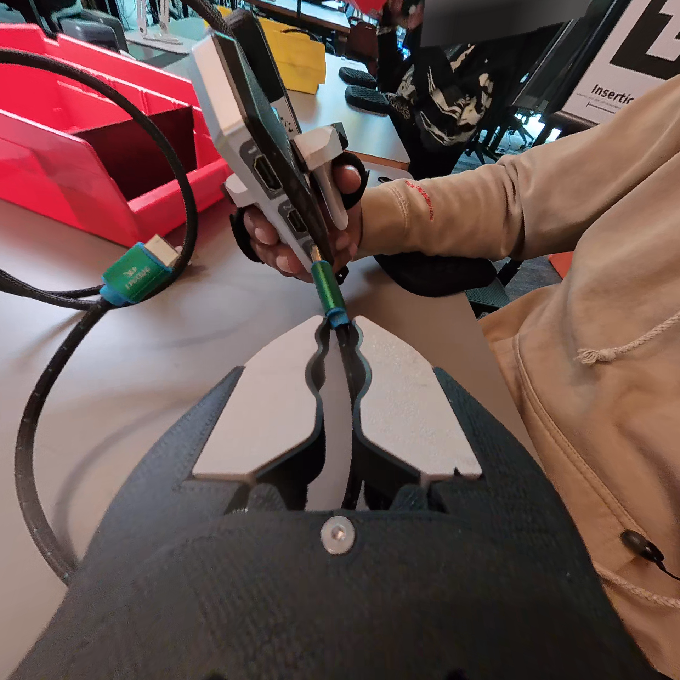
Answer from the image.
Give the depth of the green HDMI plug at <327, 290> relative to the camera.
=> 13.4 cm
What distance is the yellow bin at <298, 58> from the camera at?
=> 73.0 cm
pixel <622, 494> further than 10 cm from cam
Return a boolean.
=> true
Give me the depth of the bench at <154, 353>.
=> 22.8 cm
